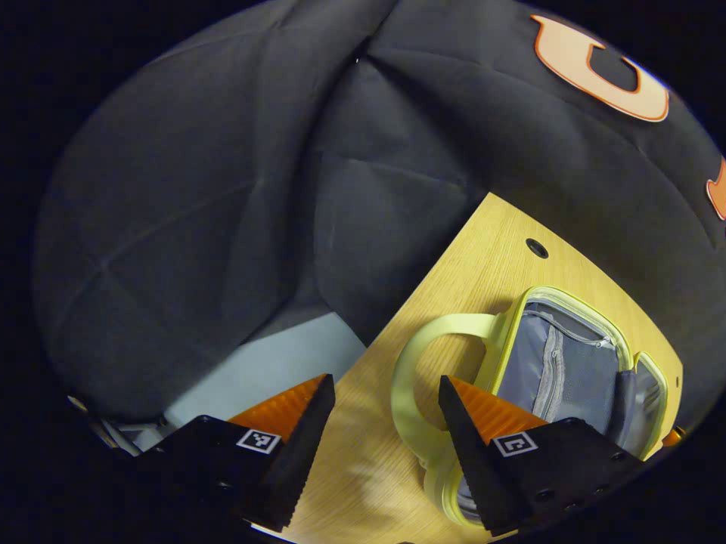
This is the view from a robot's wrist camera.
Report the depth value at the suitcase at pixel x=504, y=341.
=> 17.1 cm
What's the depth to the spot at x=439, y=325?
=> 20.4 cm
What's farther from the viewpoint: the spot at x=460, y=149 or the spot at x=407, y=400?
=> the spot at x=460, y=149
